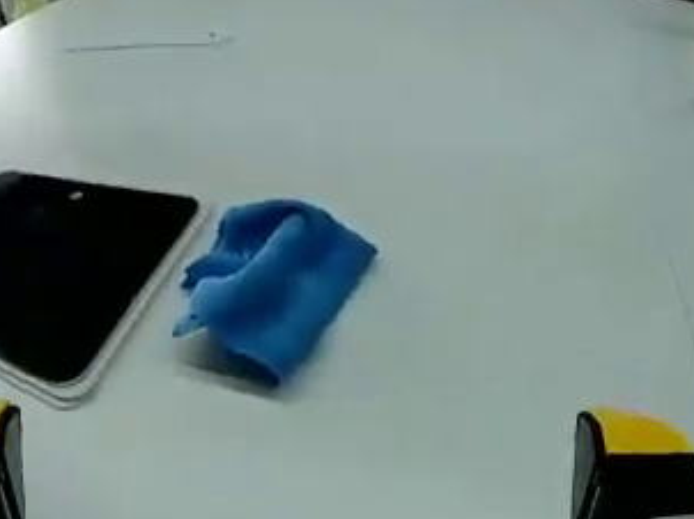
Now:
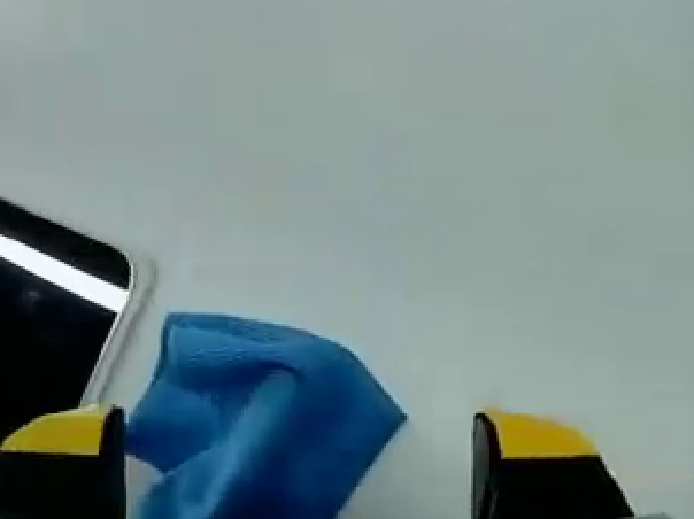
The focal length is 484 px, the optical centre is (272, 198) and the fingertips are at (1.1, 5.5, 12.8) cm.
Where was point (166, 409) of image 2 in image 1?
[220, 259]
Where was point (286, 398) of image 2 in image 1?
[298, 229]
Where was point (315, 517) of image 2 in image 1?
[322, 311]
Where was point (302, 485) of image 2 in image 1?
[310, 282]
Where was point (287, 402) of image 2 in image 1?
[299, 231]
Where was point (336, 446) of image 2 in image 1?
[331, 264]
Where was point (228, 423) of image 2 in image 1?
[261, 253]
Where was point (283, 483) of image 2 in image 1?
[298, 275]
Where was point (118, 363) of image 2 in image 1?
[186, 250]
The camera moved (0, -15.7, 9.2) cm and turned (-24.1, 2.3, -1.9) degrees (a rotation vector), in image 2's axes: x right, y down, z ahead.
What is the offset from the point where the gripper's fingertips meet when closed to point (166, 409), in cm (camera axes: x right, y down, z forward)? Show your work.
Match in image 1: (220, 259)
Lens distortion: significant, but it mostly cancels in the depth
Without the rotation = (220, 259) rotated by (24.1, -2.3, 1.9) degrees = (199, 48)
Shift in y = 48 − 409 = -361 px
Pixels from centre = 48 − 198 = -150 px
Depth = (focal length × move down − pixels from centre × move ahead) / shift = (484 × (-15.7) − (-150) × 9.2) / (-361) = (-7598.8 − (-1380)) / (-361) = -6218.8 / (-361) = 17.2 cm
Right of the camera ≈ -4.1 cm
Down from the camera ≈ 8.2 cm
Offset = (right, down, depth) − fingertips = (-4.1, 8.2, 17.2) − (1.1, 5.5, 12.8) = (-5.2, 2.7, 4.4) cm
If I closed now, would that point be between the fingertips? no
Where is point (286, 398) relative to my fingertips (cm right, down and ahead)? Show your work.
Match in image 1: (298, 229)
Lens distortion: small
Without the rotation = (298, 229) rotated by (24.1, -2.3, 1.9) degrees = (282, 18)
Shift in y = 18 − 398 = -380 px
Pixels from centre = 18 − 198 = -180 px
Depth = (focal length × move down − pixels from centre × move ahead) / shift = (484 × (-15.7) − (-180) × 9.2) / (-380) = (-7598.8 − (-1656)) / (-380) = -5942.8 / (-380) = 15.6 cm
Right of the camera ≈ 0.5 cm
Down from the camera ≈ 6.9 cm
Offset = (right, down, depth) − fingertips = (0.5, 6.9, 15.6) − (1.1, 5.5, 12.8) = (-0.6, 1.4, 2.8) cm
If I closed now, would that point be between the fingertips? no
